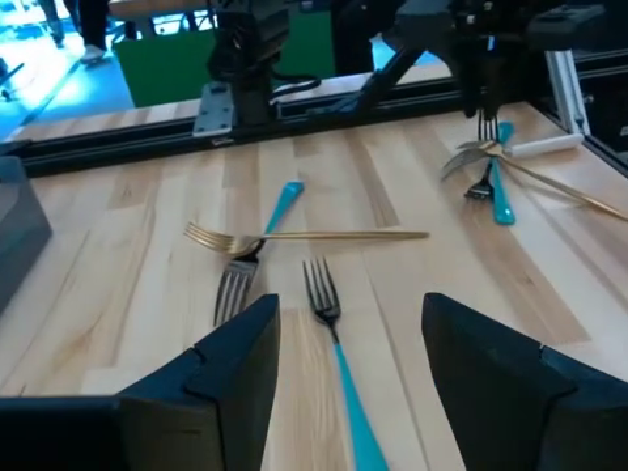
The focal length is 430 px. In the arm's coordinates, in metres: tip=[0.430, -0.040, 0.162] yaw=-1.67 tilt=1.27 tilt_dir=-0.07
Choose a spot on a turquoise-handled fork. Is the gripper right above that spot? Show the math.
Turquoise-handled fork: at (335, 342)
Going straight down, the gripper lands: below the image
Gap right in the image ~ -0.011 m
Gap up in the image ~ 0.121 m
Image right, in the arm's axes = (cos(yaw), sin(yaw)) = (cos(-1.67), sin(-1.67)) = (-0.099, -0.995)
Image up, in the arm's axes = (-sin(yaw), cos(yaw)) = (0.995, -0.099)
Move = gap right * image right + gap up * image up = -0.011 * (-0.099, -0.995) + 0.121 * (0.995, -0.099) = (0.121, -0.001) m
Goal = tip + move = (0.430, -0.040) + (0.121, -0.001) = (0.551, -0.041) m
Distance to move = sqrt(0.121**2 + (-0.001)**2) = 0.121 m
Lined up (within 0.02 m)? 0.121 >= 0.02, so no
